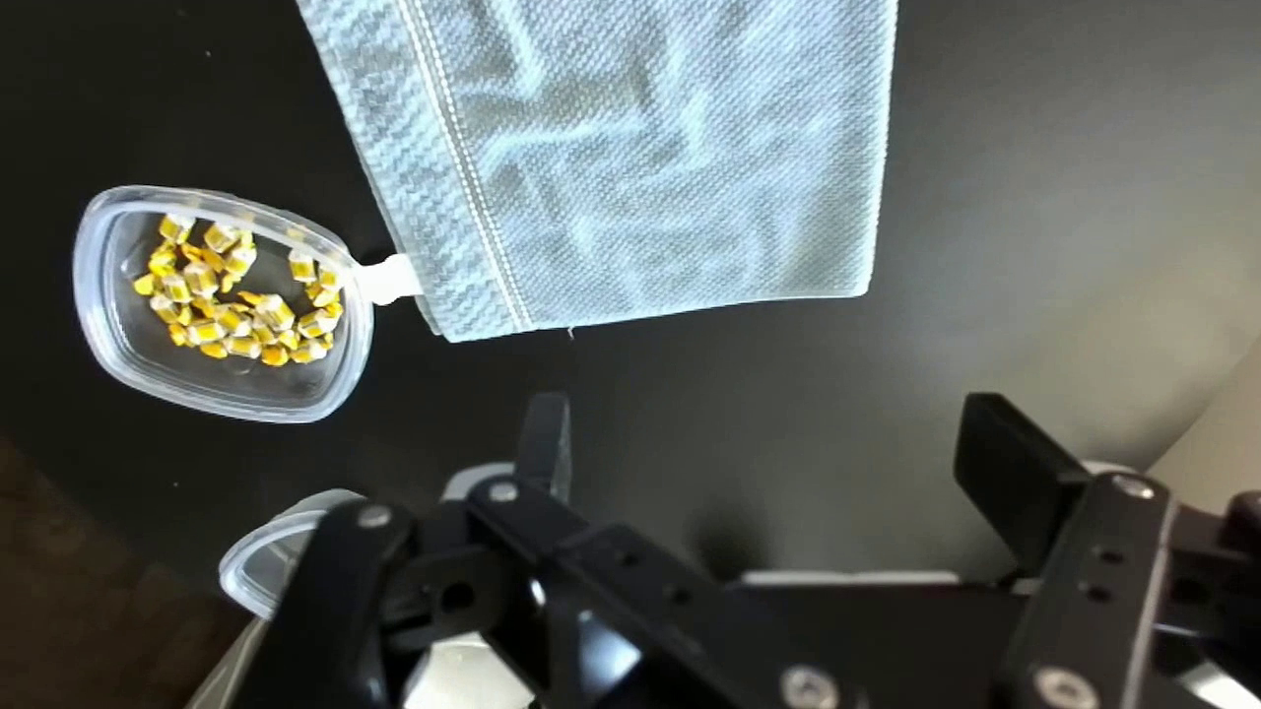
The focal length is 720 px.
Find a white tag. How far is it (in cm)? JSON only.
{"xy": [387, 279], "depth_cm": 51.9}
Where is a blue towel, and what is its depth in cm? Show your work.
Location: (624, 149)
Opposite edges: (365, 170), (882, 170)
Apparent span = 882 - 365 = 517 px
Real span ≈ 33.9 cm
Depth = focal length · real span / apparent span = 720 · 33.9 / 517 = 47.2 cm
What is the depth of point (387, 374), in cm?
58.0
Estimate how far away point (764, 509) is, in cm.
72.5
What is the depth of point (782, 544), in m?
0.77
